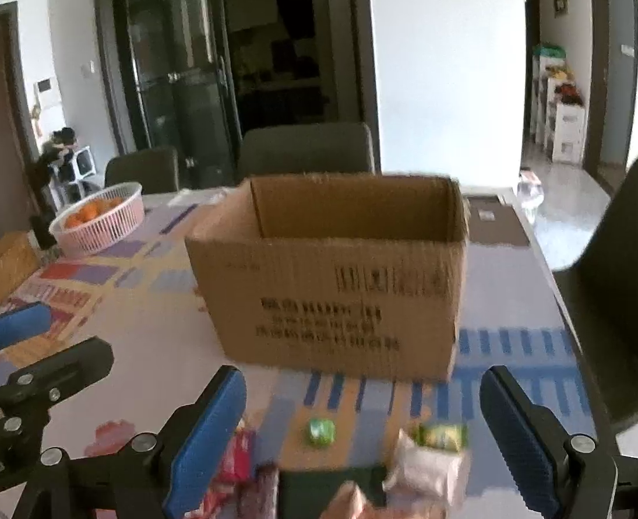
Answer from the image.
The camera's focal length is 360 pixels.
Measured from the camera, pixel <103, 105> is 1.75 m away.
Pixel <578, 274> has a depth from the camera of 0.71 m.
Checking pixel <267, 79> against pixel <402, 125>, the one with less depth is pixel <402, 125>.
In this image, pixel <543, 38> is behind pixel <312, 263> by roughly 2.97 m.
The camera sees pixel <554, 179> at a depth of 2.55 m.
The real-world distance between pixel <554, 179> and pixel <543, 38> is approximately 2.37 m.
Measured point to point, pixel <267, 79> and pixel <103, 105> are 1.97 m apart.
